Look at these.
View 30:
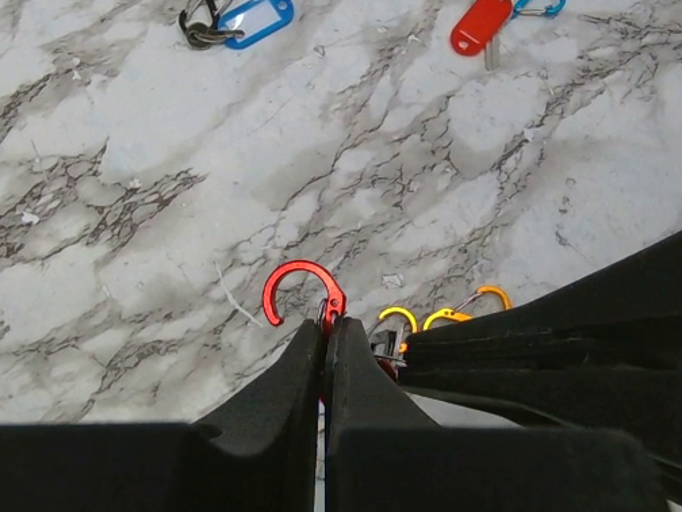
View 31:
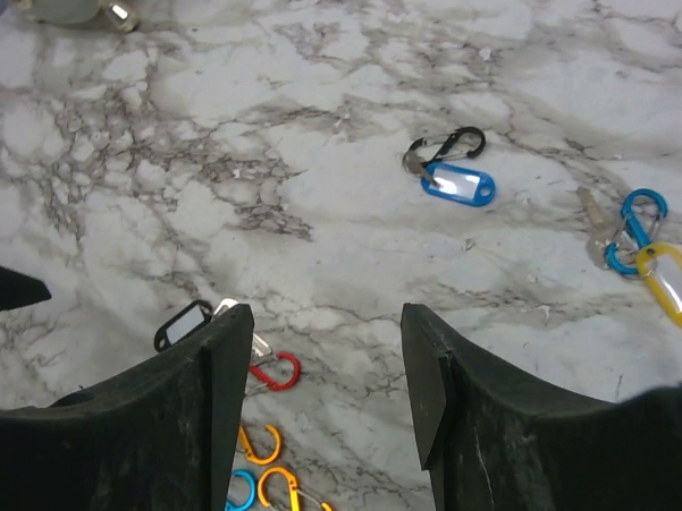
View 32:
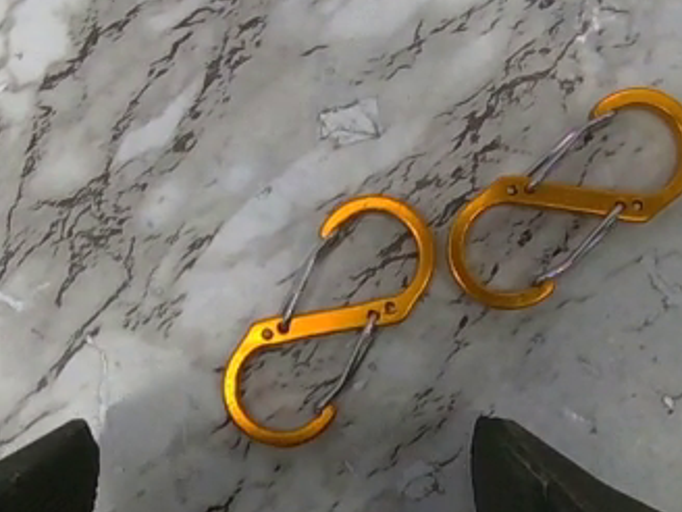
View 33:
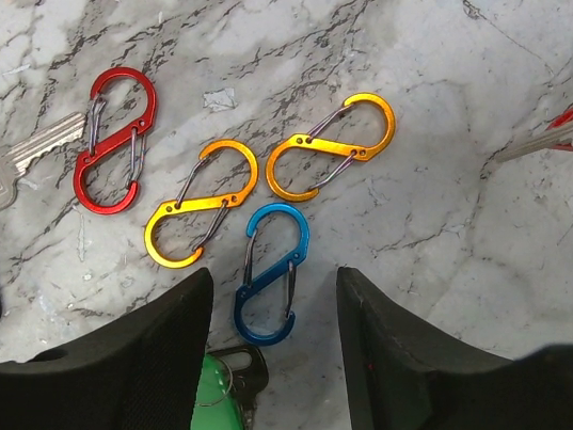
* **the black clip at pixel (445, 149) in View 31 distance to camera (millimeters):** 295
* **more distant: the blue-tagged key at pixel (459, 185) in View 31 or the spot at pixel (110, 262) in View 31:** spot at pixel (110, 262) in View 31
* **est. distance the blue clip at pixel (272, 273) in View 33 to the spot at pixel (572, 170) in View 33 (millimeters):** 122
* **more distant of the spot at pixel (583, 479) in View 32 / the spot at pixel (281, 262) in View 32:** spot at pixel (281, 262) in View 32
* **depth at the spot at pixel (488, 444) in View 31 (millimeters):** 66
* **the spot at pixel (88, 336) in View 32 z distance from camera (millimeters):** 154
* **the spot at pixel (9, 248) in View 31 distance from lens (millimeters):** 392
